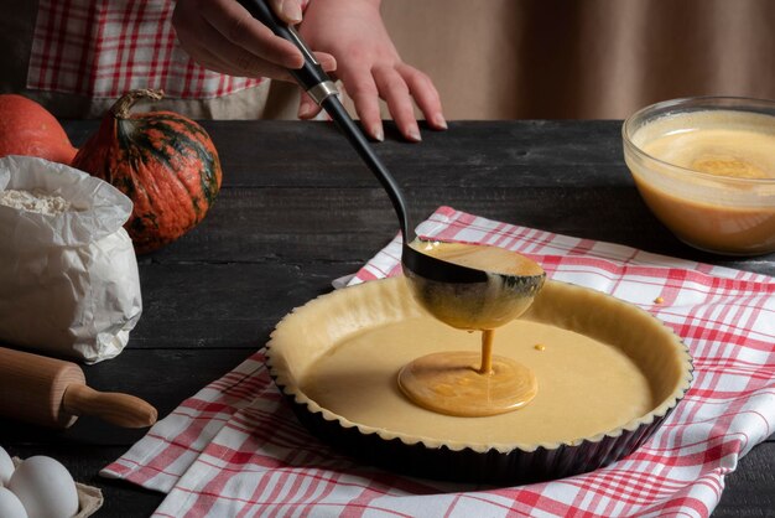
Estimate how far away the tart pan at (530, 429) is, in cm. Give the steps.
Endpoints: (269, 371), (691, 387)
True span ≈ 28.1 cm
Span in the image = √((691 - 269)² + (387 - 371)²) = 422 px
Focal length ≈ 2000 px
Depth = focal length · true span / span in the image = 2000 · 28.1 / 422 = 133.2 cm
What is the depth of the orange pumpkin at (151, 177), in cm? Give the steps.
Endpoints: (112, 105), (199, 223)
True span ≈ 11.4 cm
Span in the image = √((199 - 112)² + (223 - 105)²) = 147 px
Depth = focal length · true span / span in the image = 2000 · 11.4 / 147 = 155.1 cm
